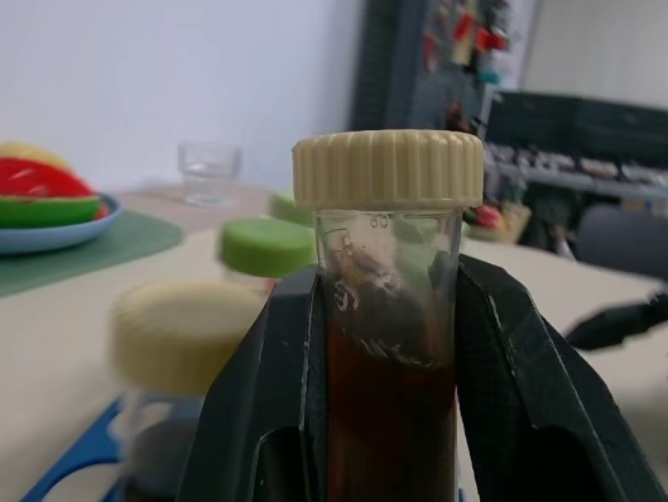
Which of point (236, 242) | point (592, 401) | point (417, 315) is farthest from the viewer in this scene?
point (236, 242)

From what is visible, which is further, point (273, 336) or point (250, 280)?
point (250, 280)

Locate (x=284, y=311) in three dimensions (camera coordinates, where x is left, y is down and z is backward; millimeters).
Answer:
(7, 9, -77)

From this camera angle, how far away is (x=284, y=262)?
0.578 feet

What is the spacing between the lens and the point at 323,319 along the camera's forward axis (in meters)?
0.088

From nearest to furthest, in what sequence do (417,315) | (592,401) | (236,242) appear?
1. (592,401)
2. (417,315)
3. (236,242)

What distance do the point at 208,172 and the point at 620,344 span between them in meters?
0.550

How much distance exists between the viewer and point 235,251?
173 mm

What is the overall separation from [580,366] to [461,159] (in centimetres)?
3.5

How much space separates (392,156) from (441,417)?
0.045 m

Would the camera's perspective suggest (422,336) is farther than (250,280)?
No

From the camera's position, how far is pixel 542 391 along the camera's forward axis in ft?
0.200

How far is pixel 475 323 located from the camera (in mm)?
77

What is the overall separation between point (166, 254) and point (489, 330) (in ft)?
1.447

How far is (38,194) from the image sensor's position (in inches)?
17.17

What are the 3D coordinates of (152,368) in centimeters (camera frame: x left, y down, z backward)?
(3.9, 2.6, -11.0)

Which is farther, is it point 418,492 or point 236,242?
point 236,242

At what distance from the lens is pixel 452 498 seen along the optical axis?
3.67 inches

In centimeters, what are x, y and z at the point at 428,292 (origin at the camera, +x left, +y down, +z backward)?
(-1.6, 0.7, -8.2)

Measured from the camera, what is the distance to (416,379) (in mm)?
83

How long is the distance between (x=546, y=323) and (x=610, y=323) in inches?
9.85

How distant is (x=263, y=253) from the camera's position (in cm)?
17.3
